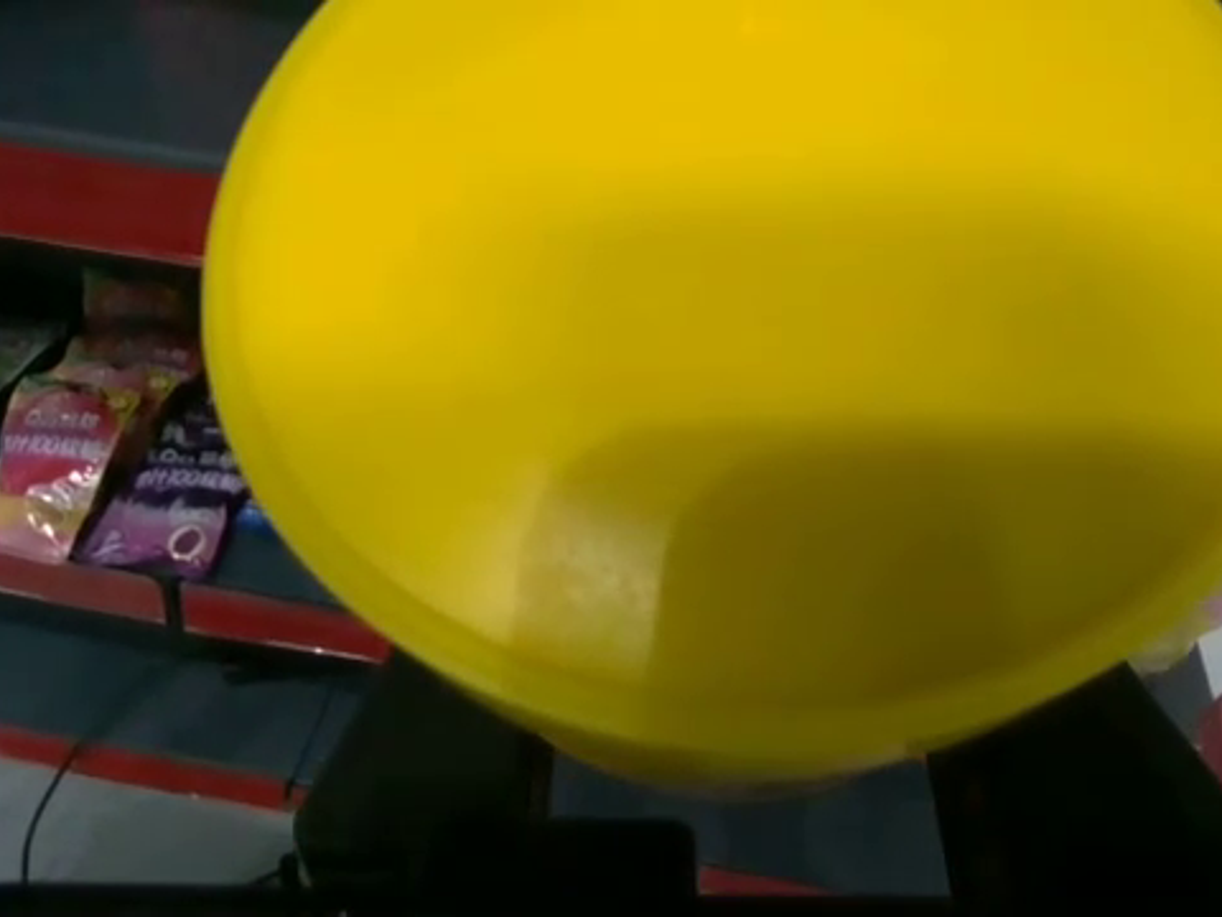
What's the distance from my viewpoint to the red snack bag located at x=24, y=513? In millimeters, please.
roughly 716 millimeters

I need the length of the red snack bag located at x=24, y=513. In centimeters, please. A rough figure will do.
roughly 16 centimeters

